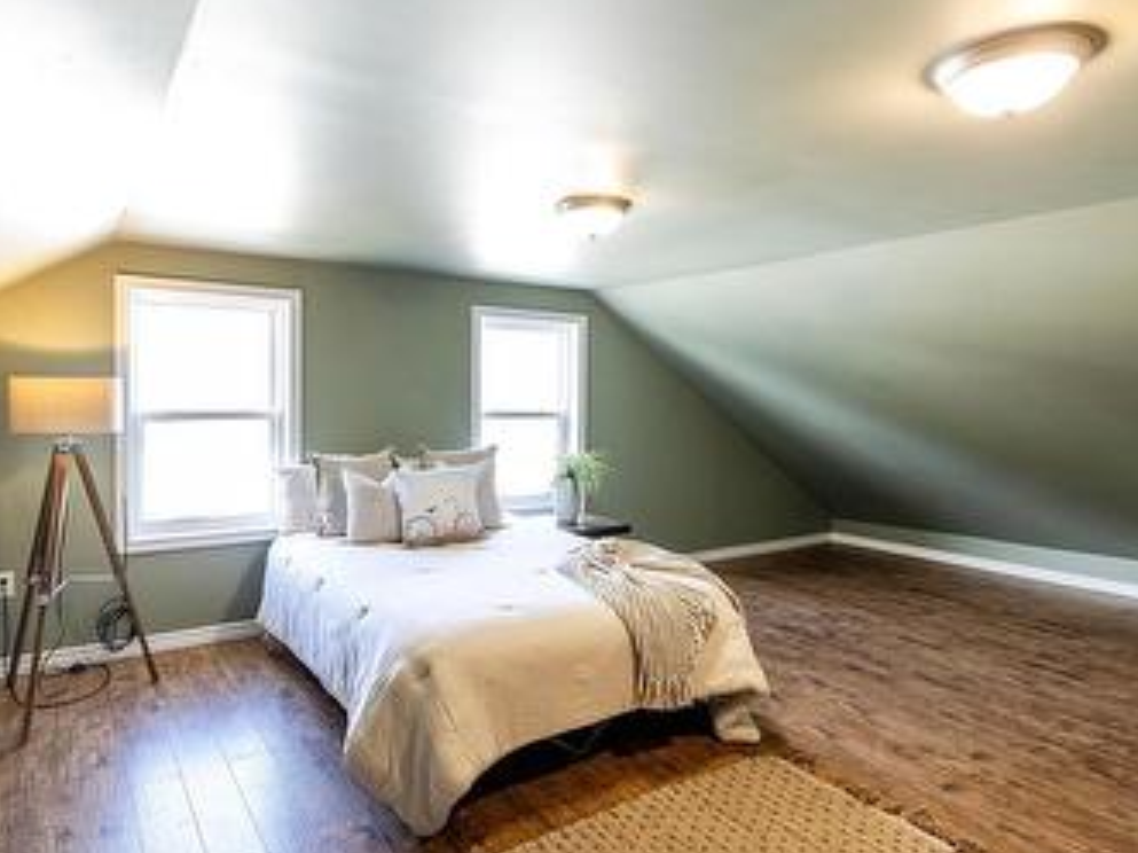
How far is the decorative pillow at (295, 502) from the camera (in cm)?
392.8
